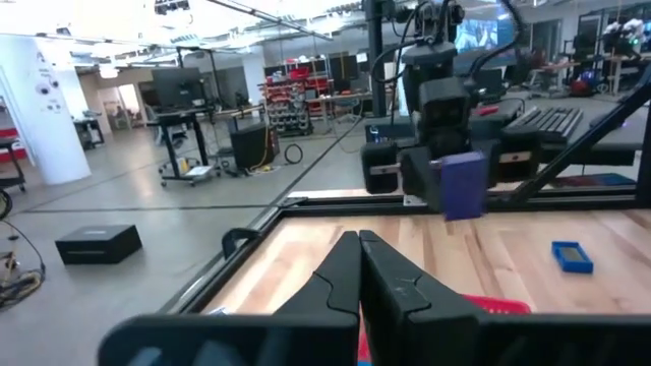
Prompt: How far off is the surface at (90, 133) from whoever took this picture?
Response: 5.34 metres

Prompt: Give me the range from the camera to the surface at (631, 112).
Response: 0.56 metres

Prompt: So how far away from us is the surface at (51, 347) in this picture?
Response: 1.67 metres

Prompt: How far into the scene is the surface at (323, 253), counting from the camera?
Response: 0.59 metres

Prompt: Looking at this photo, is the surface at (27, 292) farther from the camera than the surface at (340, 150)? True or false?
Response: False

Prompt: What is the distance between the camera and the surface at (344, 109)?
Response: 5.65 metres

